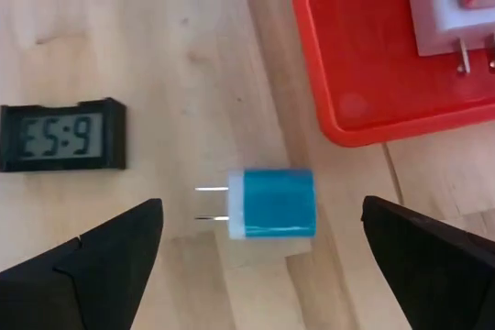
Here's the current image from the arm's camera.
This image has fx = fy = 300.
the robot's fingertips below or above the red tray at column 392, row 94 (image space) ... below
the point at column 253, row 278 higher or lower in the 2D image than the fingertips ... lower
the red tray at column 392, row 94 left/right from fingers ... 6 cm to the right
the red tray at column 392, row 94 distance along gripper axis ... 5 cm
